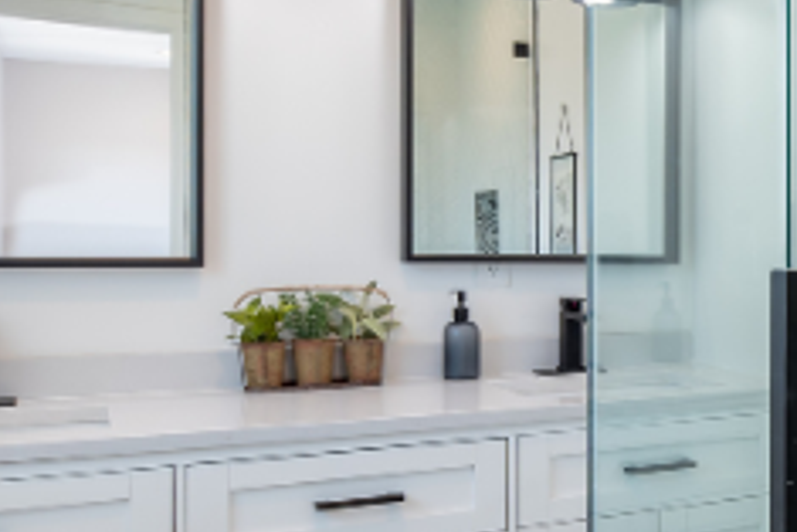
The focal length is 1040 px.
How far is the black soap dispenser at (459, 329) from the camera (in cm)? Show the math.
Opposite edges: (462, 290), (462, 379)
Physical size ≈ 21.2 cm
Size in the image = 379 − 290 = 89 px
Depth = focal length × physical size ÷ size in the image = 1040 × 21.2 ÷ 89 = 247.7 cm
